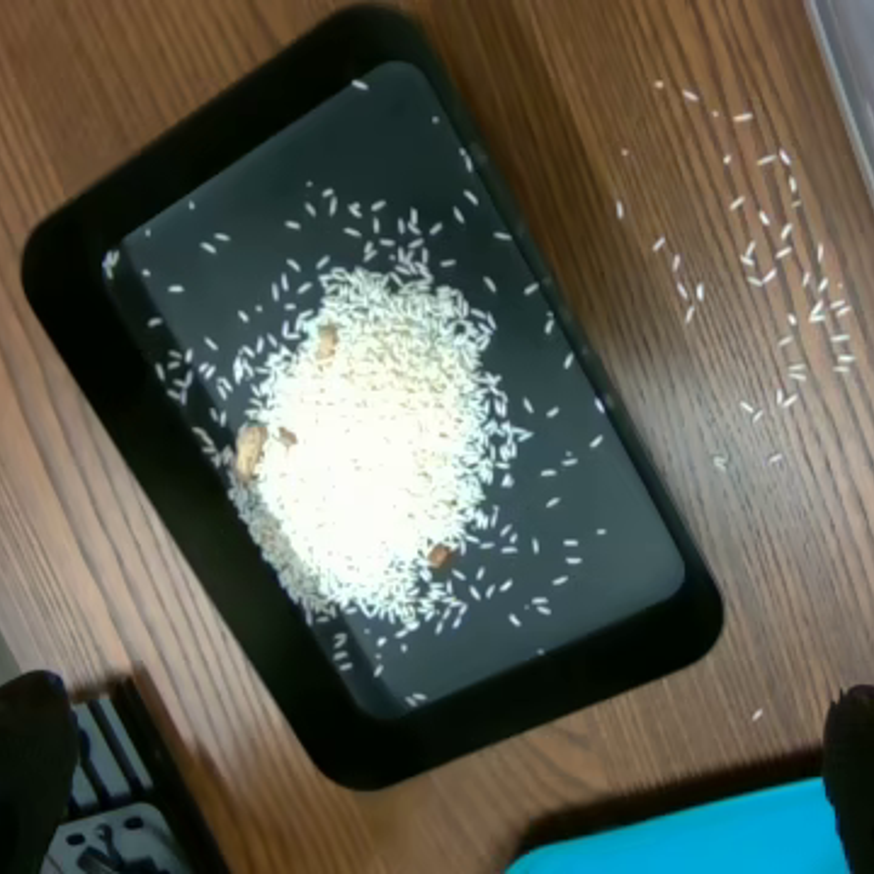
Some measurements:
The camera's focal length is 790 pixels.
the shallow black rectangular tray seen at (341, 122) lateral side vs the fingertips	Left.
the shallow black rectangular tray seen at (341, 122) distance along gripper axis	26.7 centimeters.
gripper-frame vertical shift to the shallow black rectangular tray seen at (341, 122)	4.7 centimeters up.
